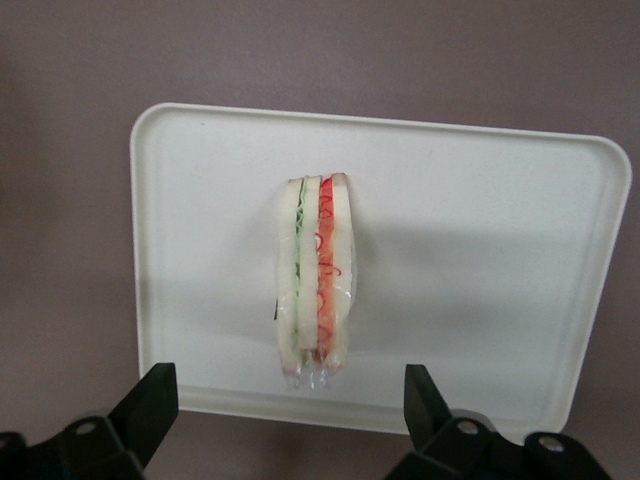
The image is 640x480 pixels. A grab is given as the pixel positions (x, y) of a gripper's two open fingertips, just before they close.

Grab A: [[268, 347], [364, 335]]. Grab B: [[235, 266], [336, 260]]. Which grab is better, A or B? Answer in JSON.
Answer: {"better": "A", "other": "finger_hits_object"}

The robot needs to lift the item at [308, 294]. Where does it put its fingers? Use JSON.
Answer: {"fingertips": [[266, 294], [364, 265]]}

